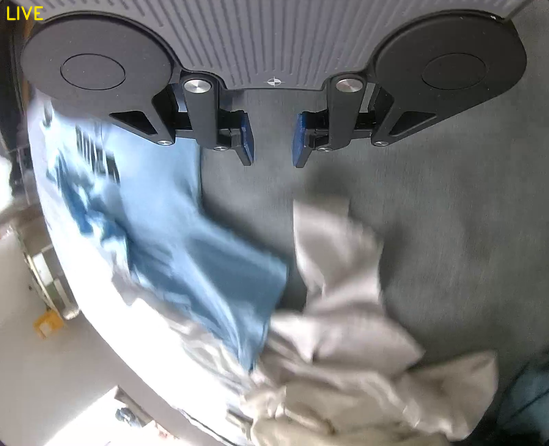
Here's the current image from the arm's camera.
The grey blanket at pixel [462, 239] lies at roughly 13.8 cm from the camera.
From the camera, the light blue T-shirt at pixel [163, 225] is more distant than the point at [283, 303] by 4.9 cm.
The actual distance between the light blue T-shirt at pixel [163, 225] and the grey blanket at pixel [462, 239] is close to 29.7 cm.
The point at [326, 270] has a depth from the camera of 19.4 cm.
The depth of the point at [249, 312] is 24.1 cm.
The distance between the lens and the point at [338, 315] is 19.9 cm.
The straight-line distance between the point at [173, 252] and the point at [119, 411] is 212.5 cm.
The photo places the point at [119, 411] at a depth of 133.8 cm.
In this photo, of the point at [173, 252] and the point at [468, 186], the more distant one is the point at [173, 252].
